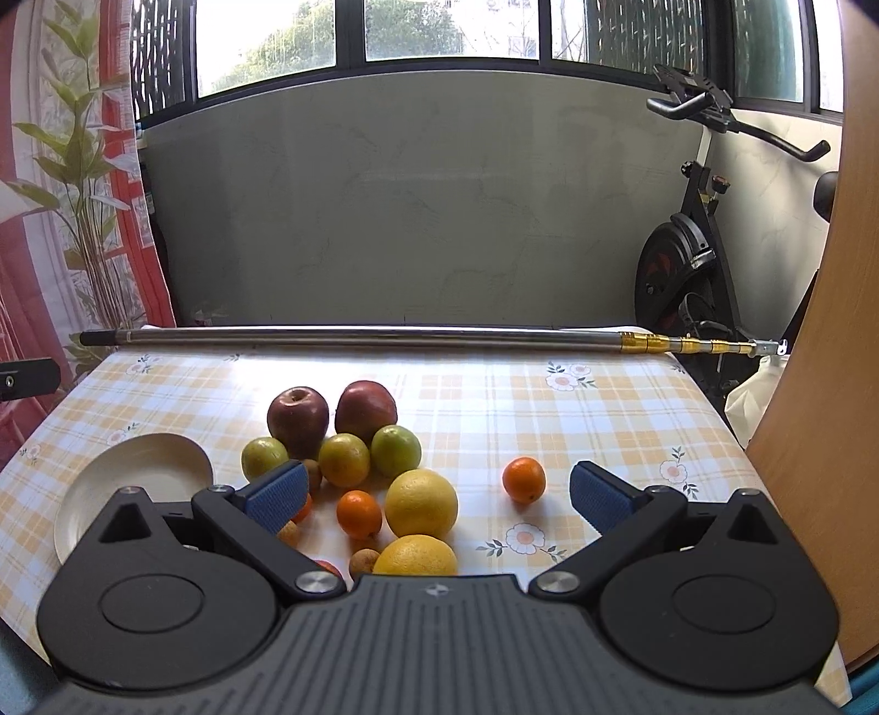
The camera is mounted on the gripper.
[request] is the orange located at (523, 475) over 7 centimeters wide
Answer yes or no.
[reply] No
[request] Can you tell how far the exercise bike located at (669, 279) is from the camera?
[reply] It's about 109.0 centimeters away.
